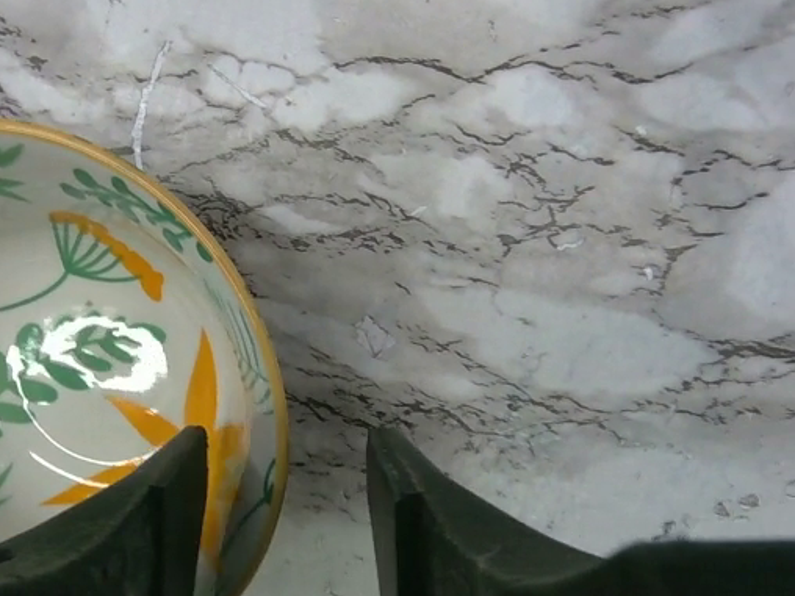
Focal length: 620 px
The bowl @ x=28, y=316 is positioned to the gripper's left.
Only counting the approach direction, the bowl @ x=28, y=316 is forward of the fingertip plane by 38 millimeters.
